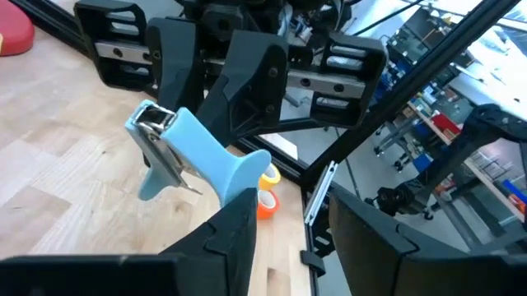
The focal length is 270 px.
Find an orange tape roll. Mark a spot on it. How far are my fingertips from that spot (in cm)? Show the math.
Where the fingertips would meet: pixel (290, 197), depth ≈ 11.0 cm
Orange tape roll: pixel (268, 200), depth ≈ 50.1 cm
Ahead = object depth - fingertip depth = 50.1 - 11.0 = 39.1 cm
Right of the fingertips ≈ -0.6 cm
Down from the fingertips ≈ 7.4 cm
Distance = sqrt(ahead^2 + right^2 + down^2) = sqrt(39.1^2 + (-0.6)^2 + 7.4^2) = 39.8 cm
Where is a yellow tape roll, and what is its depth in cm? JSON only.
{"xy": [269, 179], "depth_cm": 50.5}
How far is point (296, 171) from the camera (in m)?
0.663
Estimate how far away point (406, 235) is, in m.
0.066
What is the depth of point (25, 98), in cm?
35.9
